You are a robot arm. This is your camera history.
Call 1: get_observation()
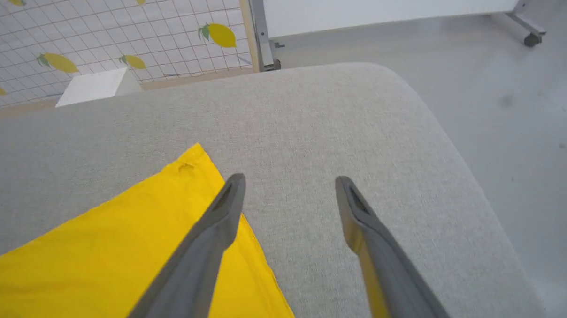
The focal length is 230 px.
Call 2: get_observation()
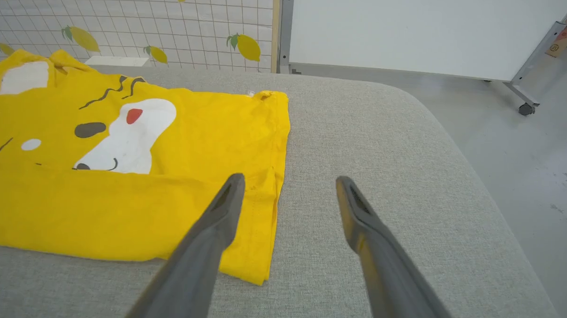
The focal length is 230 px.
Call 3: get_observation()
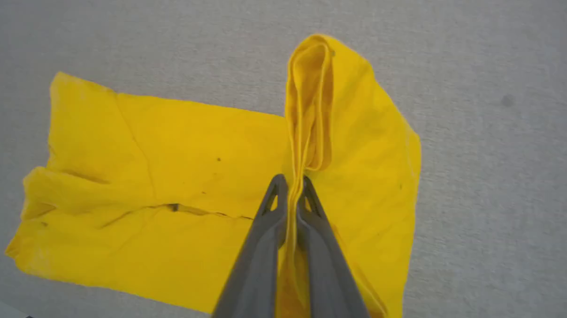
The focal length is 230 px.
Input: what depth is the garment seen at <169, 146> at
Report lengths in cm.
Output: 19.6
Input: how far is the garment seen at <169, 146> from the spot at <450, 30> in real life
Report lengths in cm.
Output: 27.3
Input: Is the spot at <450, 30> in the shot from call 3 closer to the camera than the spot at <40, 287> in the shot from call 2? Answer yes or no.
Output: no
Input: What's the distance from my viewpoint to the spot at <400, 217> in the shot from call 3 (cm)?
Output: 15.9
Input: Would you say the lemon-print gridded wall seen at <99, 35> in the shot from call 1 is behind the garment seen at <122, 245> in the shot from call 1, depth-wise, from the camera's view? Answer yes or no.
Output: yes
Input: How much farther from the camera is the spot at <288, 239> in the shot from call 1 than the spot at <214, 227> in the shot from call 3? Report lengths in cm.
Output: 5.1
